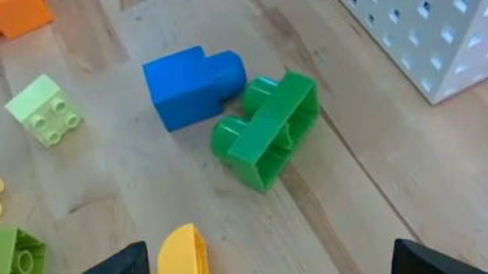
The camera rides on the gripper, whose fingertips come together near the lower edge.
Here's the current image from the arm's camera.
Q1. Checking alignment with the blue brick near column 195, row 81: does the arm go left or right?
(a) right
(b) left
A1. b

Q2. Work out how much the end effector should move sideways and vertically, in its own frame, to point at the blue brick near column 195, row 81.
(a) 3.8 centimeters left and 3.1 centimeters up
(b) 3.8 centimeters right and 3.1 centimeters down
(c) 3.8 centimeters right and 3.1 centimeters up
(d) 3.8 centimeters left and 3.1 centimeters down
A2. a

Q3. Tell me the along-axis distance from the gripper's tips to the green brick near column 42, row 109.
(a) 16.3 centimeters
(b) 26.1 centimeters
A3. a

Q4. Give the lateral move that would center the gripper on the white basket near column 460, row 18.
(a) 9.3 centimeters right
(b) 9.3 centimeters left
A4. a

